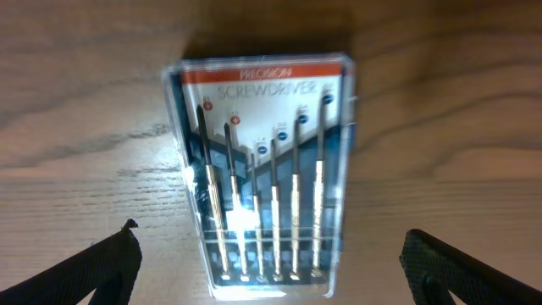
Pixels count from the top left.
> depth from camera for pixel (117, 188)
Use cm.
13.8cm, roughly.
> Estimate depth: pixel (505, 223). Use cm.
That's 14.4cm.
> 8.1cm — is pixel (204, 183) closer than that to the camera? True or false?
false
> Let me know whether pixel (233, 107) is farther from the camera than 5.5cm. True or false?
true
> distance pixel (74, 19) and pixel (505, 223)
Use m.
Straight line: 0.221m.
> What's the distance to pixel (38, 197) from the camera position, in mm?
That's 142mm.
